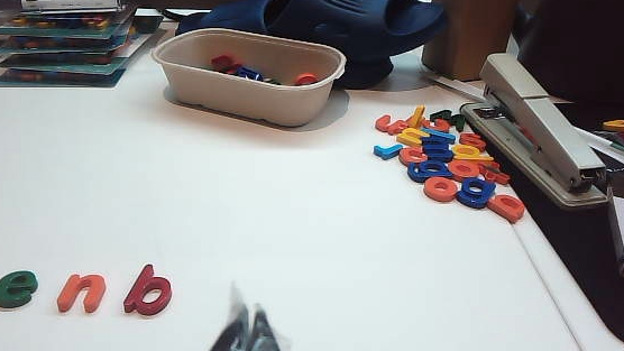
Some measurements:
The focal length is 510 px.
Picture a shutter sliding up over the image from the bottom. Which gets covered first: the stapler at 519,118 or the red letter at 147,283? The red letter.
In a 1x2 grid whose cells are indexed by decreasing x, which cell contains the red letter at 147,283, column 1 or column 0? Column 1.
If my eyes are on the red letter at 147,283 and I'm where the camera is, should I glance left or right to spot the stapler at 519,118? Right.
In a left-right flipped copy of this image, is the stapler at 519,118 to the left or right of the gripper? Left.
